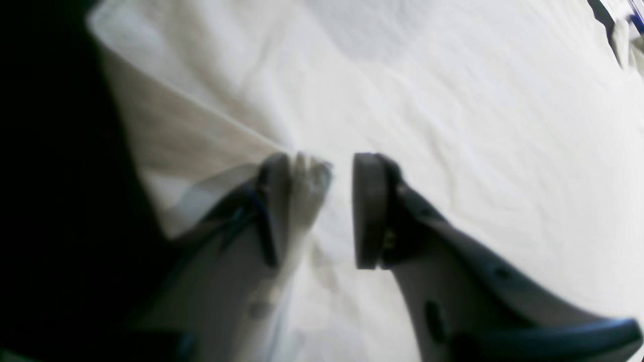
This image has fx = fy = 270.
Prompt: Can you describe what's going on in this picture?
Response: This is a blurry close-up of pale, off-white material that looks like cloth, with folds and an edge running across it. Dark, out-of-focus shapes that look like gripper fingers reach in near the middle, and the left side is mostly black. A small part of something else shows in the top right corner.

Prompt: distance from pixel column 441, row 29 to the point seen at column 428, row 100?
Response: 6.4 centimeters.

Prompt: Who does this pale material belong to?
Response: I can't tell from the photo who owns it.

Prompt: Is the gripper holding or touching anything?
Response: It appears to be pinching or touching a fold of the pale, cloth-like material.

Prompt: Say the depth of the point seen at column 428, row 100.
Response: 19.0 centimeters.

